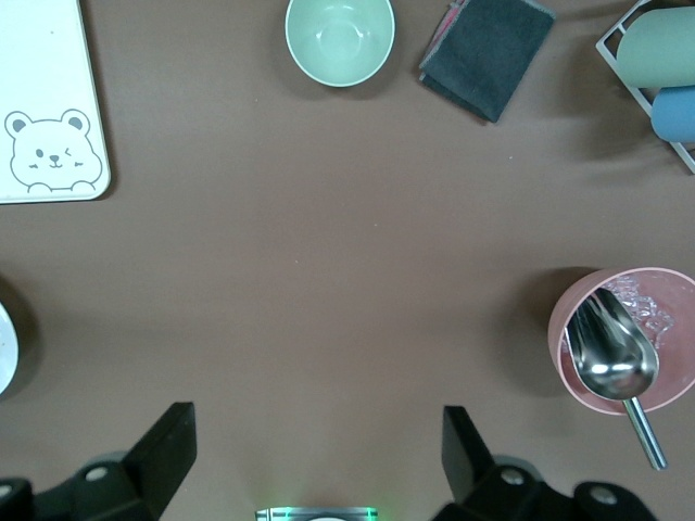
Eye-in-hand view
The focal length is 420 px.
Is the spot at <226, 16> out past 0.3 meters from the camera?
Yep
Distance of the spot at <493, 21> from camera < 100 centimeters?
Yep
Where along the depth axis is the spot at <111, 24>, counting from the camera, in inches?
Approx. 20 inches
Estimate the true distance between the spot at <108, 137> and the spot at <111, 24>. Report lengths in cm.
Approx. 13 centimeters
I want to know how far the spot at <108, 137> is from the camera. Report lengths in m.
Approx. 0.53 meters
